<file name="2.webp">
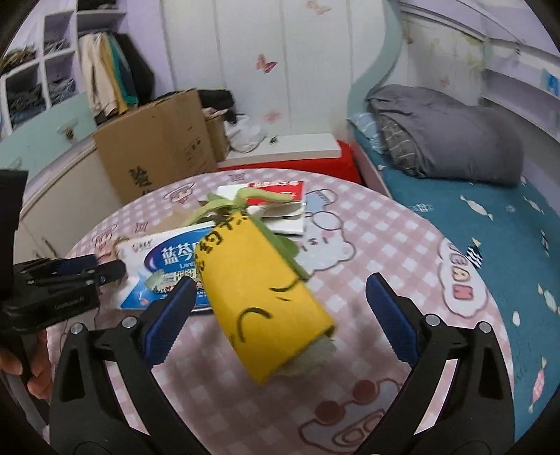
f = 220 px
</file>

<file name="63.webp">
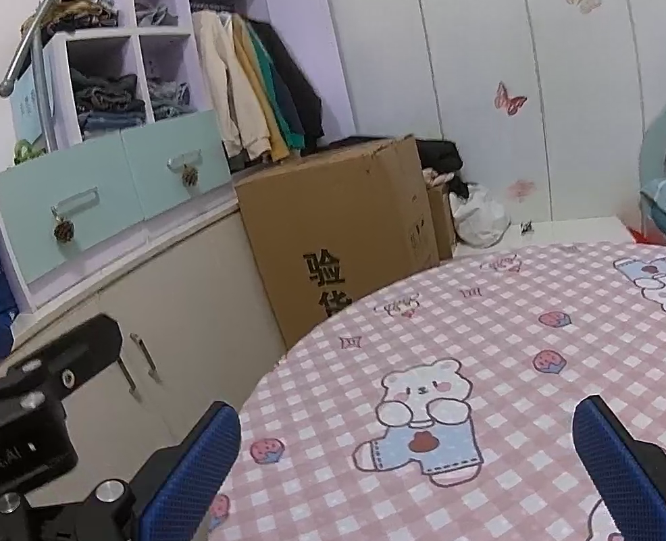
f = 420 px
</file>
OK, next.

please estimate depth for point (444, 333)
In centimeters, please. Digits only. 37.9
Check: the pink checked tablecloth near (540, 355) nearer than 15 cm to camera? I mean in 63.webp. no
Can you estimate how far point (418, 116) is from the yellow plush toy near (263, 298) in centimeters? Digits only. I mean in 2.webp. 95.5
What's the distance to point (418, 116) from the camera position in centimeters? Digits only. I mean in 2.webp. 70.1
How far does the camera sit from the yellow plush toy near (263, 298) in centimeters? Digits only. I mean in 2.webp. 9.4
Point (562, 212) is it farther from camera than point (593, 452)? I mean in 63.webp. yes
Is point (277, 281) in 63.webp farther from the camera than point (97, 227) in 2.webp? yes
